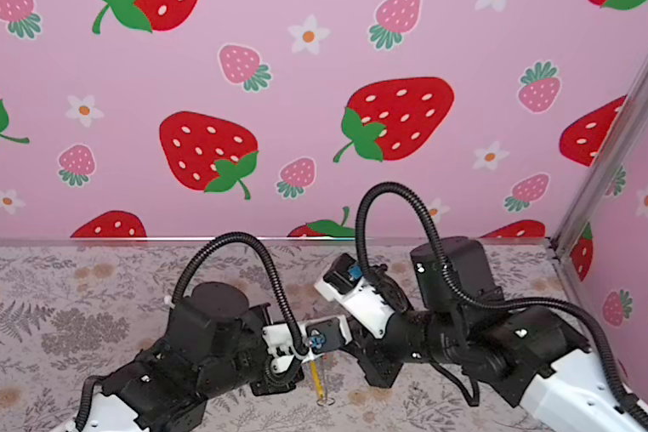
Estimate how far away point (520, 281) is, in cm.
118.9
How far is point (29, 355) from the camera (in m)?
1.078
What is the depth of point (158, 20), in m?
0.937
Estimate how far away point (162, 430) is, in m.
0.569
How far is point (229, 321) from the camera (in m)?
0.582
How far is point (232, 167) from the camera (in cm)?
114.6
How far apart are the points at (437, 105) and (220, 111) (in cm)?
36.4
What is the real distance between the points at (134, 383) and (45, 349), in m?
0.552
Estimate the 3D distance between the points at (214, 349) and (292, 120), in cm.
61.2
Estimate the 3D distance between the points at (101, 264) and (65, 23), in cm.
44.1
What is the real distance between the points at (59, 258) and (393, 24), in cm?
73.2
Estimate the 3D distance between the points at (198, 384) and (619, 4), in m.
0.856
